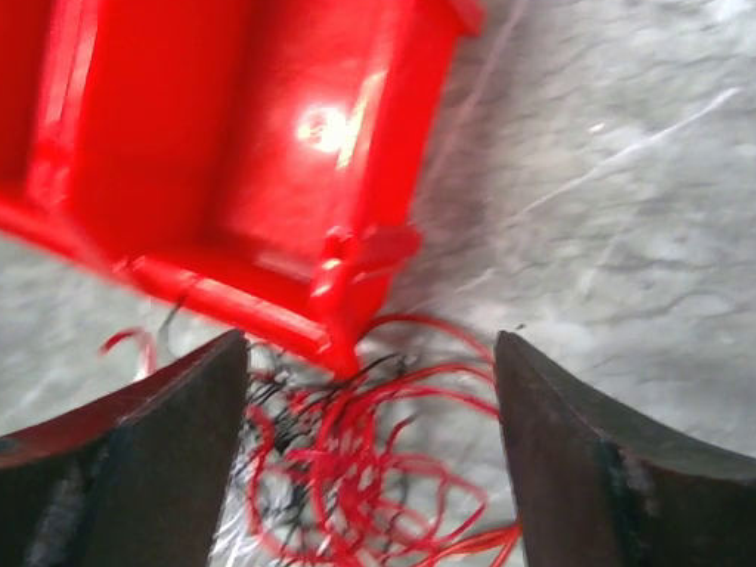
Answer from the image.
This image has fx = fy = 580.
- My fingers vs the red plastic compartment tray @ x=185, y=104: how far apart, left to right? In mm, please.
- That's 81 mm left.
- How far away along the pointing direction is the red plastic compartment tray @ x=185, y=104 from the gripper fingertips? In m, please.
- That'd be 0.123 m.
